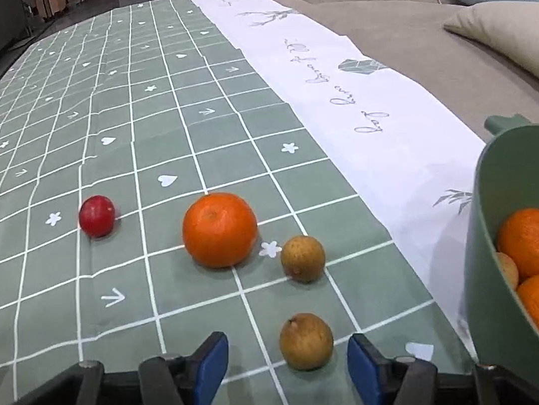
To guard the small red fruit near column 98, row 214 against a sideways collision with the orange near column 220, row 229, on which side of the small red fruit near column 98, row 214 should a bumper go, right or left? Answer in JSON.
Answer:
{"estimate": "right"}
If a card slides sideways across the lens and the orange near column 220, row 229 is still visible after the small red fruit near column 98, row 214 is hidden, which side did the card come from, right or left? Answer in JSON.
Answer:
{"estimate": "left"}
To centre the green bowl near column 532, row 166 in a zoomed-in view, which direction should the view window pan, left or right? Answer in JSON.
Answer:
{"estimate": "right"}
